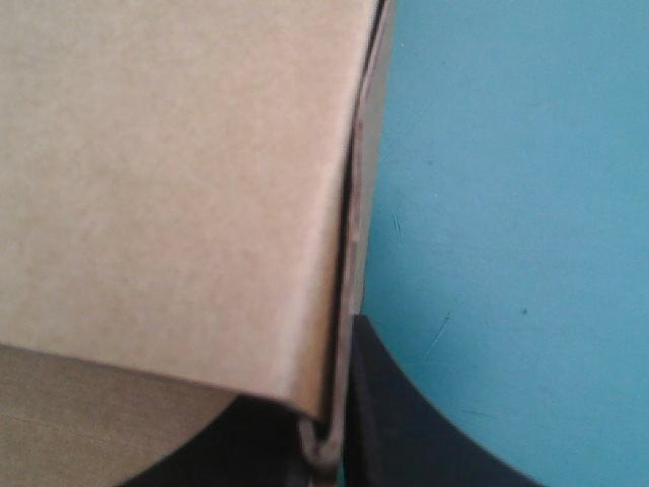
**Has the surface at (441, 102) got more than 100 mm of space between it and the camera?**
Yes

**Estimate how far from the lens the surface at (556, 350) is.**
240 mm

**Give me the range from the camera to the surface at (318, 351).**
84 mm

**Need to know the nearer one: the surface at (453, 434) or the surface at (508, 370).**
The surface at (453, 434)

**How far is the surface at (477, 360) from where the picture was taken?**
243 mm

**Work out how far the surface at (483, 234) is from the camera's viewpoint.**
250 mm

